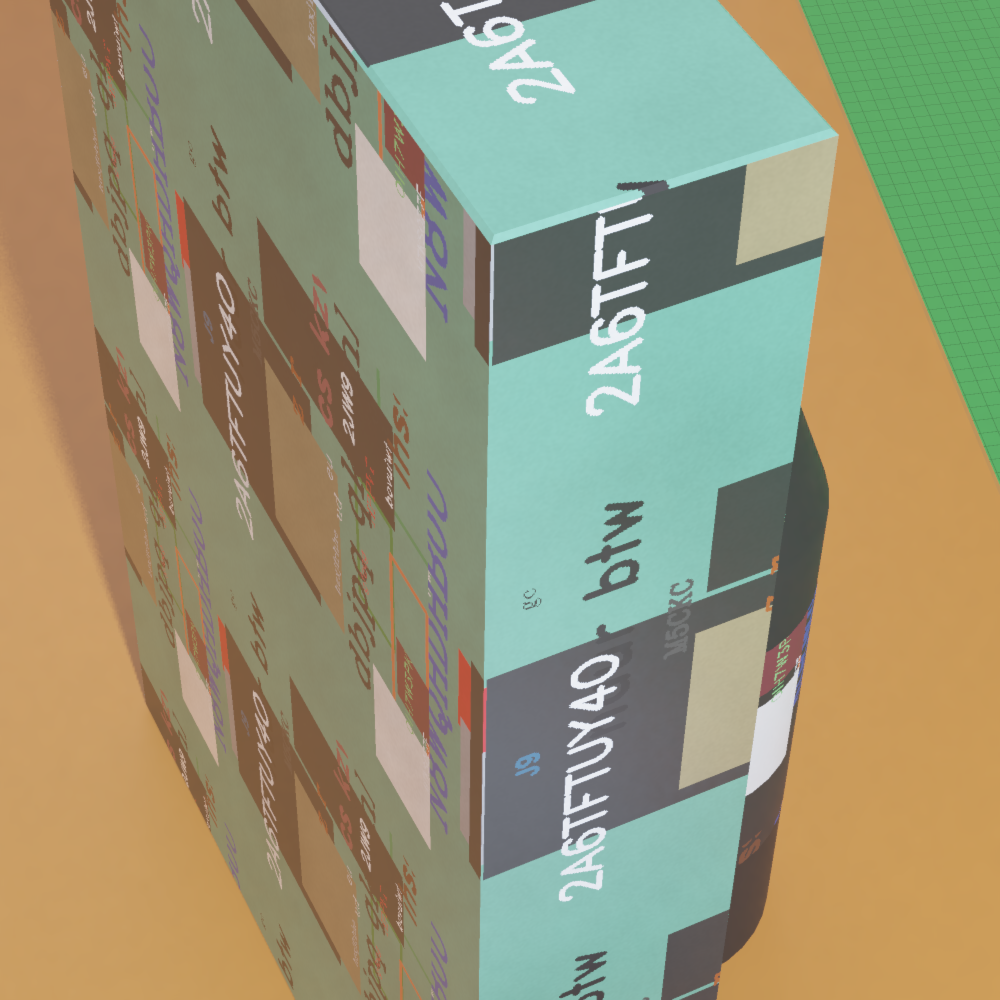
Query: Which one is farther, camera-wise: the spot at pixel (206, 524) or the spot at pixel (704, 141)?
(a) the spot at pixel (704, 141) (b) the spot at pixel (206, 524)
Result: (b) the spot at pixel (206, 524)
Query: Need depth of the spot at pixel (94, 130) from the camera.
(a) 500 millimeters (b) 1026 millimeters (c) 243 millimeters
Result: (a) 500 millimeters
Query: Not the pixel distance, the real one: how far is the spot at pixel (342, 995) from the spot at pixel (264, 836)?
(a) 19 millimeters (b) 201 millimeters (c) 42 millimeters (d) 92 millimeters
Result: (c) 42 millimeters
Query: Depth reading at the spot at pixel (342, 995)?
(a) 1012 millimeters (b) 298 millimeters (c) 1865 millimeters (d) 549 millimeters
Result: (d) 549 millimeters
Query: Tell me if the spot at pixel (150, 426) is beyond 300 millimeters from the camera.
(a) No (b) Yes
Result: (b) Yes
